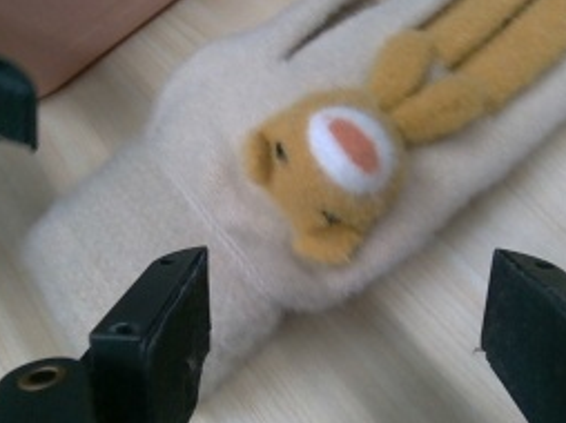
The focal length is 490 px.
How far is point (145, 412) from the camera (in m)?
0.067
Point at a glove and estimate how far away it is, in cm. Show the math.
Position in the image: (177, 194)
Edge pixels: (245, 32), (402, 257)
Apparent size = sqrt((402 - 245)**2 + (257 - 32)**2) = 274 px
Physical size ~ 8.7 cm
Distance = focal length * physical size / apparent size = 490 * 8.7 / 274 = 15.6 cm
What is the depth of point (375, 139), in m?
0.117
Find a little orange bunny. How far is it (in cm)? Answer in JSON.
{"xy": [453, 67], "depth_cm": 15.2}
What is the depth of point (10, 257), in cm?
18.9
